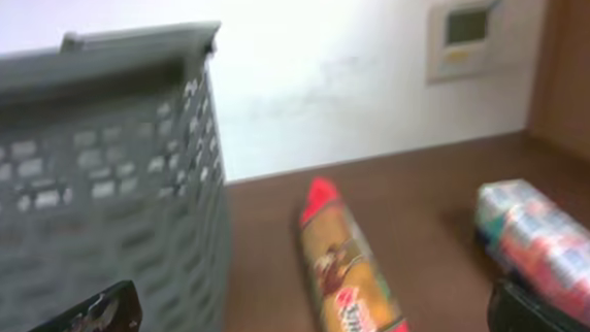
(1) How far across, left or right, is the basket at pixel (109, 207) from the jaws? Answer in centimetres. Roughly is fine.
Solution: About 13 cm to the left.
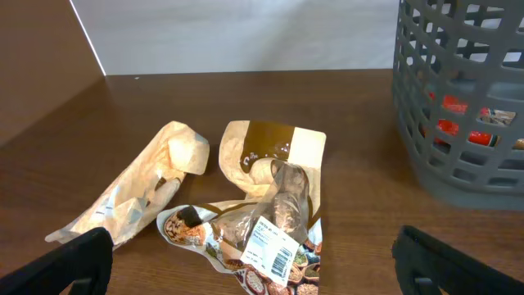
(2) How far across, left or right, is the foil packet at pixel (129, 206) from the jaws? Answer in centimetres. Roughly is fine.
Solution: About 12 cm to the left.
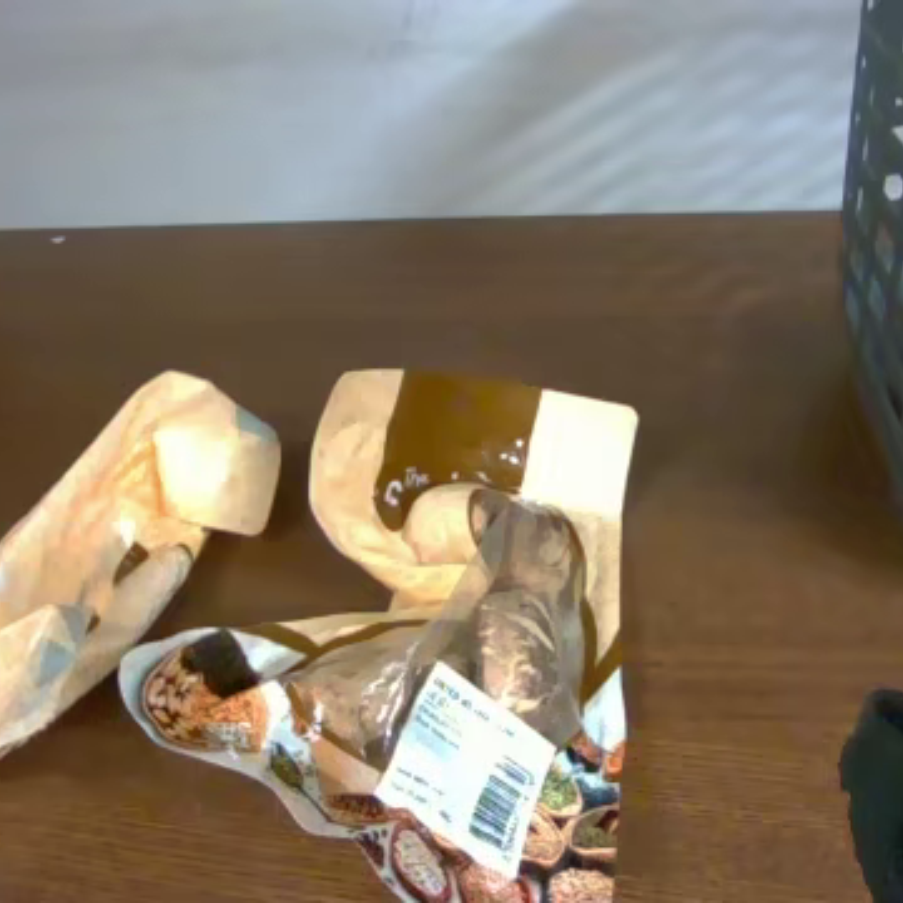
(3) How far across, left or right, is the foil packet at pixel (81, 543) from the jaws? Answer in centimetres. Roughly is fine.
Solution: About 14 cm to the left.
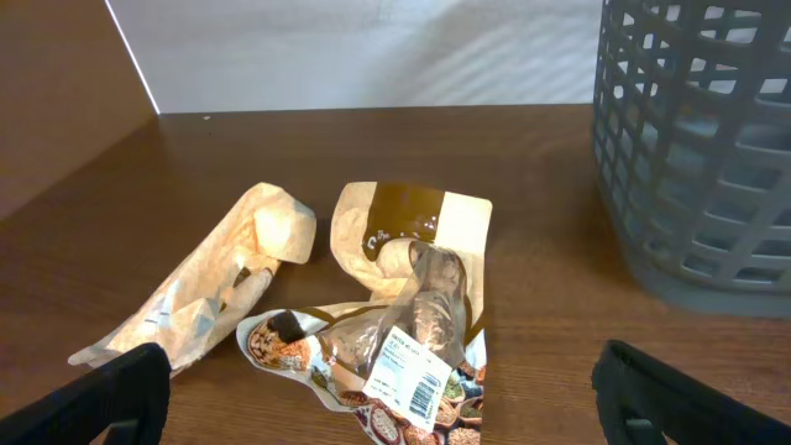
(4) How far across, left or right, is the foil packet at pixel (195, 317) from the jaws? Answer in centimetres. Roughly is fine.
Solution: About 12 cm to the left.
